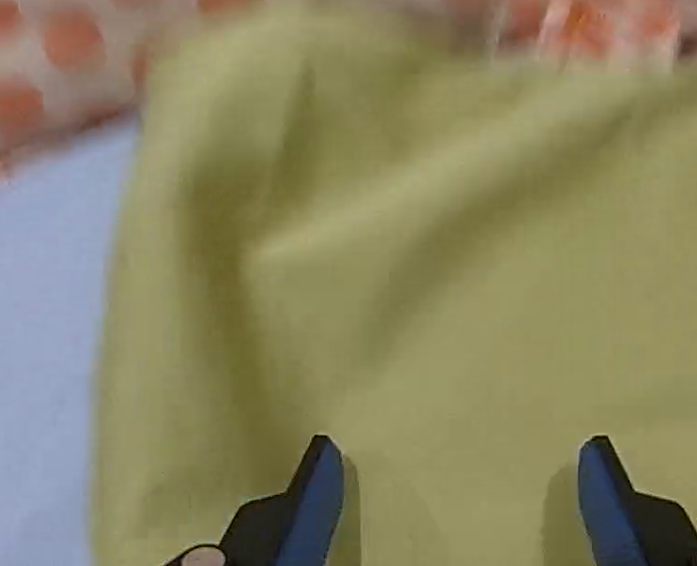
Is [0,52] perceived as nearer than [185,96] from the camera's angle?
No

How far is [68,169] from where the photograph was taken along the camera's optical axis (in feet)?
0.774

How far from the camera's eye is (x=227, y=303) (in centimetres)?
14.4

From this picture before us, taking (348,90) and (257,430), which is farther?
(348,90)

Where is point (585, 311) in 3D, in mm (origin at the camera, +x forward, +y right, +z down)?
(147, 64, 7)

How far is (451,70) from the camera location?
211 mm

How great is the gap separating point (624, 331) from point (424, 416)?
5.9 centimetres

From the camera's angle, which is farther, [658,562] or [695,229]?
[695,229]

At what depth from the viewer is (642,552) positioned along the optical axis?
71 mm

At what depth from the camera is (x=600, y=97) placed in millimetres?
195

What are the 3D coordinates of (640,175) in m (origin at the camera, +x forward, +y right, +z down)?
(0.176, 0.098, -0.038)

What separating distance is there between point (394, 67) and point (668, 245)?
11.2 cm

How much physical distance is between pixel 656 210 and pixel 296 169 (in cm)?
11.4

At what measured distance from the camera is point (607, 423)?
12.9 centimetres

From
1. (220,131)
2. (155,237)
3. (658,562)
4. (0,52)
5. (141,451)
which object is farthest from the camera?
(0,52)

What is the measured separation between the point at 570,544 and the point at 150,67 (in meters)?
0.233

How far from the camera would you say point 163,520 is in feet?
0.368

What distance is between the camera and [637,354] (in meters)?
0.138

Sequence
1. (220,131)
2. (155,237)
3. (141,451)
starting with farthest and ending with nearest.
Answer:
(220,131) → (155,237) → (141,451)

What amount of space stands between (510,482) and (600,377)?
0.121 ft

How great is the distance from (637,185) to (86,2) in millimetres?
234

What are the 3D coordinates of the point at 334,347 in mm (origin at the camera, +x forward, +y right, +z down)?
(145, -4, 16)

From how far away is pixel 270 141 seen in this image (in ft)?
0.539
